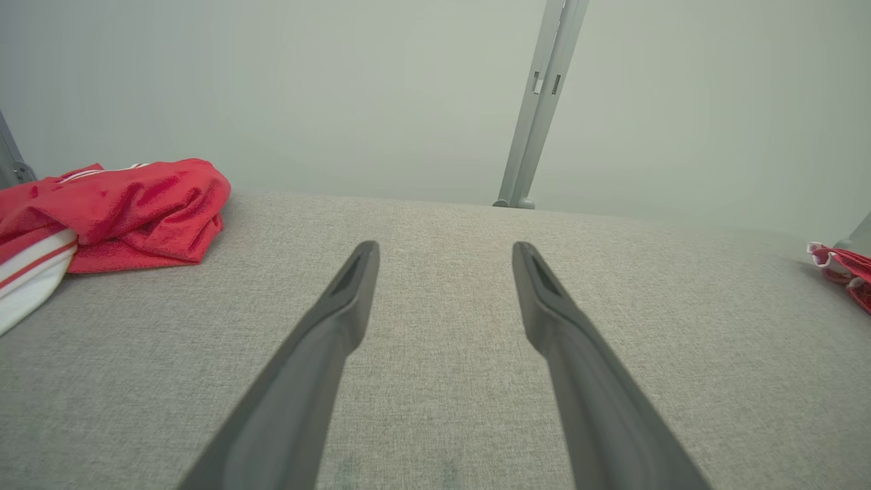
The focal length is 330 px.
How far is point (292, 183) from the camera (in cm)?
62.6
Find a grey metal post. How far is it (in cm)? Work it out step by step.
Position in the image: (537, 102)
Edges: (523, 98), (556, 107)
Apparent span = sqrt((556 - 523)**2 + (107 - 98)**2) = 34 px
Physical span ~ 6.4 cm
Depth = focal length * physical span / apparent span = 330 * 6.4 / 34 = 62.1 cm
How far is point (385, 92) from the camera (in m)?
0.557
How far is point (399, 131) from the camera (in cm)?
59.5
